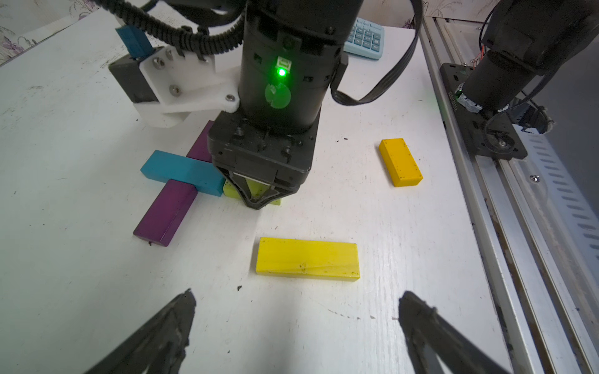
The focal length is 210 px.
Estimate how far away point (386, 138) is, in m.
0.287
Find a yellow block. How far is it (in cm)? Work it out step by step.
Location: (288, 257)
Edge pixels: (257, 255), (358, 262)
Span in the image = √((358 − 257)² + (262 − 255)²) = 101 px
True span ≈ 8.9 cm
Depth = focal length × true span ÷ span in the image = 210 × 8.9 ÷ 101 = 18.5 cm
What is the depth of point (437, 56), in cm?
40.8
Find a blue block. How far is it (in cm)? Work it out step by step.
Location: (165, 166)
Edge pixels: (146, 162), (224, 182)
Span in the image = √((224 − 146)² + (182 − 162)²) = 81 px
True span ≈ 9.1 cm
Depth = focal length × true span ÷ span in the image = 210 × 9.1 ÷ 81 = 23.6 cm
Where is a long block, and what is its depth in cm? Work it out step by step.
Location: (157, 227)
Edge pixels: (152, 203), (182, 220)
Span in the image = √((182 − 152)² + (220 − 203)²) = 34 px
True span ≈ 3.2 cm
Depth = focal length × true span ÷ span in the image = 210 × 3.2 ÷ 34 = 19.8 cm
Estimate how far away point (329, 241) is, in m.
0.209
